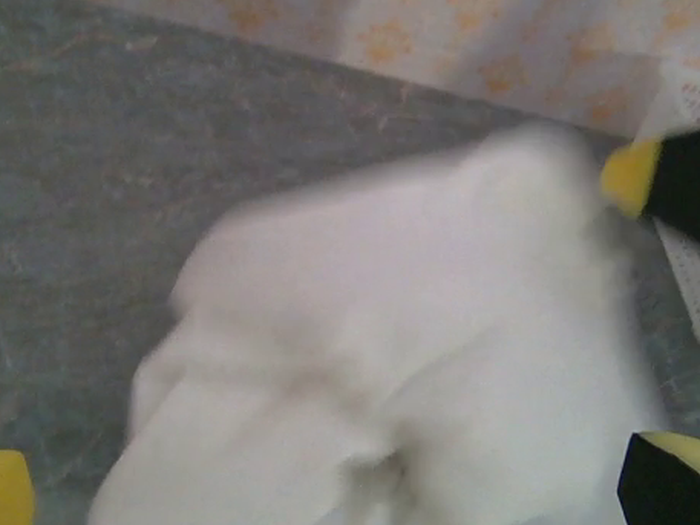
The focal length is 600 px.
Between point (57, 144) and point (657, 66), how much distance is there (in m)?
0.627

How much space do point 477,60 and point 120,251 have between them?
1.430 feet

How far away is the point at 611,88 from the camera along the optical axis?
69.6 cm

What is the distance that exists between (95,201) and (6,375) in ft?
0.454

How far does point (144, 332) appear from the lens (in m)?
0.369

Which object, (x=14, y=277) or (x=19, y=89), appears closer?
(x=14, y=277)

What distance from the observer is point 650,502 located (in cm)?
9.0

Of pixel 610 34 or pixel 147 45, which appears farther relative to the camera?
pixel 610 34

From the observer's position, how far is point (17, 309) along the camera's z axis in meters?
0.346

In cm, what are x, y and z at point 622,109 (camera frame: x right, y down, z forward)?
(32.3, -18.2, 72.4)

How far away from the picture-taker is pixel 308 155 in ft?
1.715

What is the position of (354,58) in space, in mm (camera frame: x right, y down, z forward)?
(4, -213, 624)

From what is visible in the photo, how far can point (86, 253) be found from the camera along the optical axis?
38.5 cm

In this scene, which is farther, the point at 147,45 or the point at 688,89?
the point at 688,89

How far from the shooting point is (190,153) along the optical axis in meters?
0.472

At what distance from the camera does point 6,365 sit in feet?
1.069

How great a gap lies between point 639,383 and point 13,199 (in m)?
0.495

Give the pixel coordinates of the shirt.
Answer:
[415, 363]
